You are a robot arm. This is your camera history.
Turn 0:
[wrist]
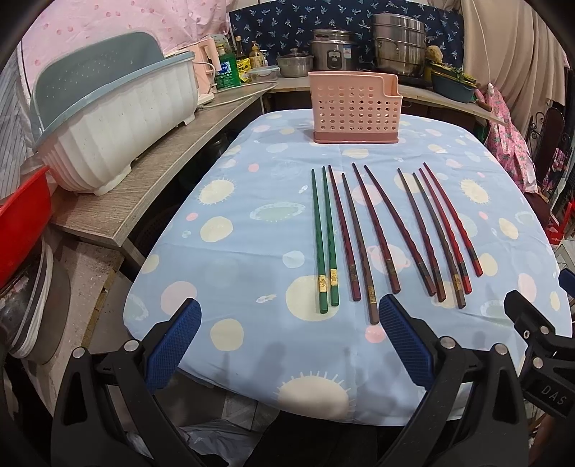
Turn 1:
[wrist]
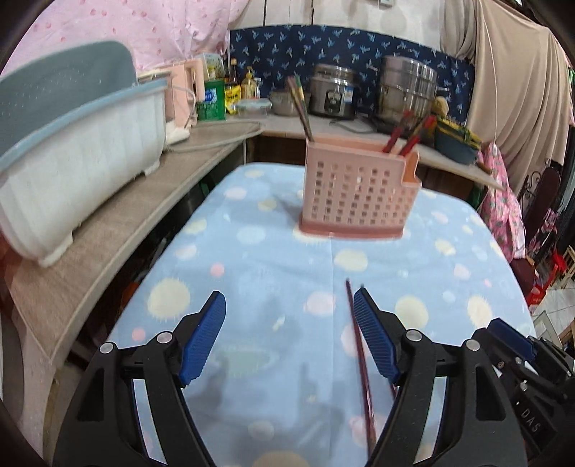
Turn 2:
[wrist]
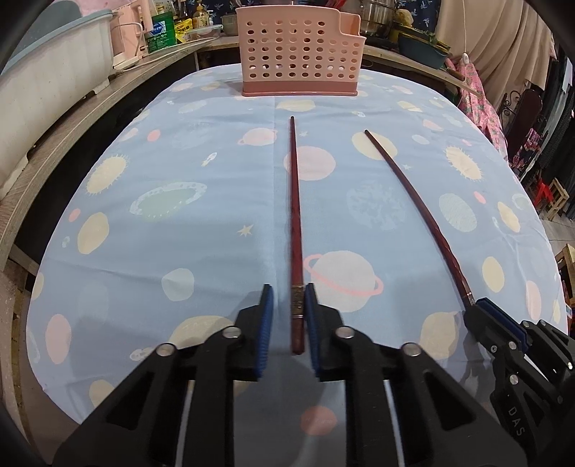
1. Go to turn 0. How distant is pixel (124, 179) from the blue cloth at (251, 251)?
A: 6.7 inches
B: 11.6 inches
B
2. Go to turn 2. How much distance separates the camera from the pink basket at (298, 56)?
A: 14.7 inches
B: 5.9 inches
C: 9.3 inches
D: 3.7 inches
C
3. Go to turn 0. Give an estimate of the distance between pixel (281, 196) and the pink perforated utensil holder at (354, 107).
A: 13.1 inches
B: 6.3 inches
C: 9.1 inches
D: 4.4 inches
C
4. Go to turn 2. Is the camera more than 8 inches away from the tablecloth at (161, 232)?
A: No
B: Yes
A
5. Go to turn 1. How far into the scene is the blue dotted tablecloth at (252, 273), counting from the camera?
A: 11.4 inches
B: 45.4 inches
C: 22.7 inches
A
